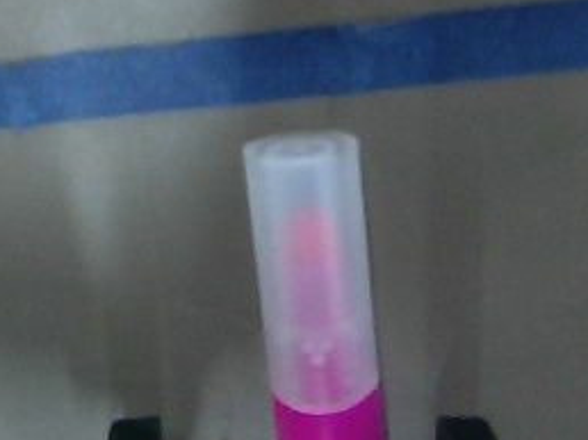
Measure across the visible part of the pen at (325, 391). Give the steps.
True size: about 1.5 cm
Edges: (275, 396), (379, 386)
Apparent size = sqrt((379 - 275)^2 + (396 - 386)^2) = 104 px
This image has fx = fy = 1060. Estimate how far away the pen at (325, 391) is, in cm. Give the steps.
Depth = focal length * true size / apparent size = 1060 * 1.5 / 104 = 15.3 cm
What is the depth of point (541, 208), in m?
0.15
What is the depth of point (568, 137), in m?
0.15
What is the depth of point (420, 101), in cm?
14.8
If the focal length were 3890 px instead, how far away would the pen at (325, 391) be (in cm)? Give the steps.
Depth = focal length * true size / apparent size = 3890 * 1.5 / 104 = 56.1 cm
